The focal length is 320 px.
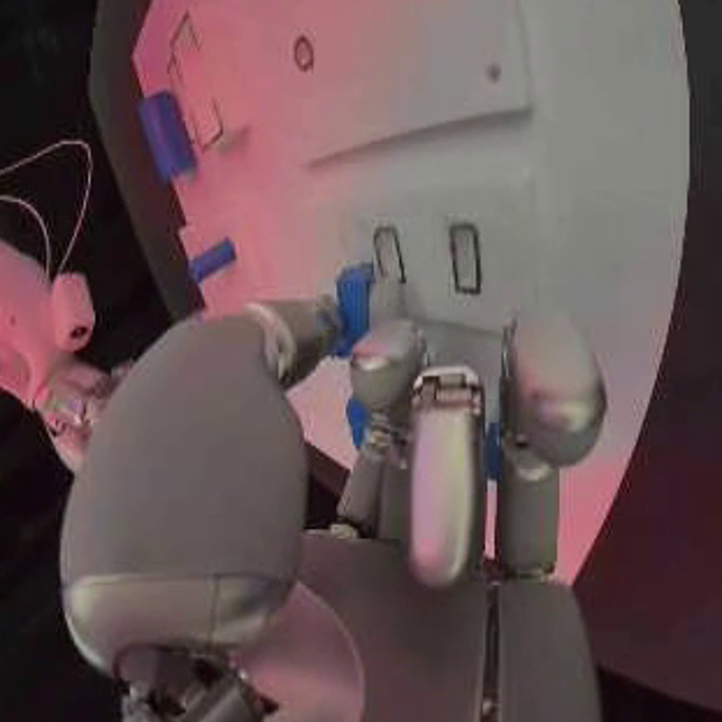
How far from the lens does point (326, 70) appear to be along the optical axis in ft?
0.36

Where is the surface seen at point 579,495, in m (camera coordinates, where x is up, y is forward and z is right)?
(-0.056, 0.138, 0.115)

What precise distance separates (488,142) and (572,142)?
29mm

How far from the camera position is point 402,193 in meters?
0.12

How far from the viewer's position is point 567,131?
0.08 meters

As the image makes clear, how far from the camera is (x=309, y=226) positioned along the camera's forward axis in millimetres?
170

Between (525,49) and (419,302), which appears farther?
(419,302)

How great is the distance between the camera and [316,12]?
97 millimetres

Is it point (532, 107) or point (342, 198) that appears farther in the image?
point (342, 198)

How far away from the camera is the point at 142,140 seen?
0.29 metres

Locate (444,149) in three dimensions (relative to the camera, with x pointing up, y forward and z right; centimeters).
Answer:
(6.4, 10.7, 3.3)

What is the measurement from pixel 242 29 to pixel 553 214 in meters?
0.16

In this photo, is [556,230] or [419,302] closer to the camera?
[556,230]

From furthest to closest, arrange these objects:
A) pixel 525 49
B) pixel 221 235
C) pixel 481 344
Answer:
1. pixel 221 235
2. pixel 481 344
3. pixel 525 49

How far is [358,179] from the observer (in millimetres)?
136

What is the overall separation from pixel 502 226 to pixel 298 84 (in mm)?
104

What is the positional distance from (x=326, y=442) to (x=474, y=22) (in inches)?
11.36

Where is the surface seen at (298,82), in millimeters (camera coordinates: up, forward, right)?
(105, 122, -27)

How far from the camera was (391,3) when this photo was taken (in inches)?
3.23

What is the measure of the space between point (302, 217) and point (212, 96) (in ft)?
0.27

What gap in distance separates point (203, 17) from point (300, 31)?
0.08 metres

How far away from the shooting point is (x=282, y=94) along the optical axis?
132 millimetres

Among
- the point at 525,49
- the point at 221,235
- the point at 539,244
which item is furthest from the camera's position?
the point at 221,235
